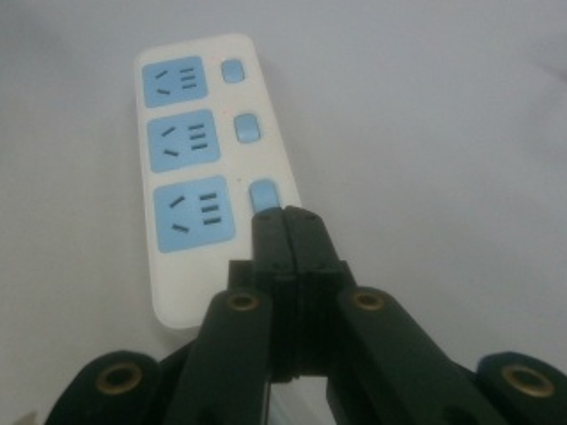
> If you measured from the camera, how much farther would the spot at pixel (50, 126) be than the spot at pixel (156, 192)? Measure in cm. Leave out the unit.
5.3
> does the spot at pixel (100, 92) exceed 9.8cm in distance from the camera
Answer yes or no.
Yes.
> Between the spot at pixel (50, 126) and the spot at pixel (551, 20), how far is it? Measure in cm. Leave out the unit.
33.9
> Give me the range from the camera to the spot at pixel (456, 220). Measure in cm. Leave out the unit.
20.6
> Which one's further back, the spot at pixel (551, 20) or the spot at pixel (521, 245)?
spot at pixel (551, 20)
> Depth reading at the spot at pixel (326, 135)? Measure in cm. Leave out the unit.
22.9
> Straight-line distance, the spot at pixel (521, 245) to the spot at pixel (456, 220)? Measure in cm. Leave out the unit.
3.2
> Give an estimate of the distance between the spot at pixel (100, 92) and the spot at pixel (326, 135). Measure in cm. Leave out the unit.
14.9
